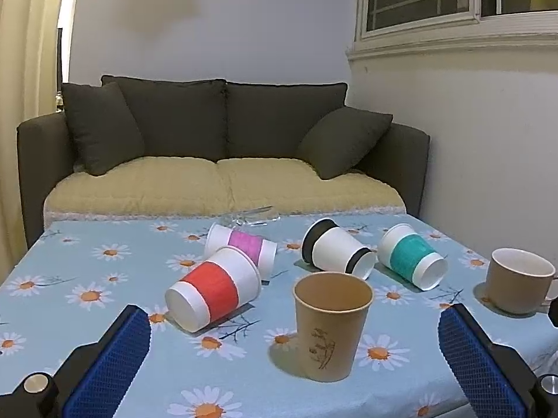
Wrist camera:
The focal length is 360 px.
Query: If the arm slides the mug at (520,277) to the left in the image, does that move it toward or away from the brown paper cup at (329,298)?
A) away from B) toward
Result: B
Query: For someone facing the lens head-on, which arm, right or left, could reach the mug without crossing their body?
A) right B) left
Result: B
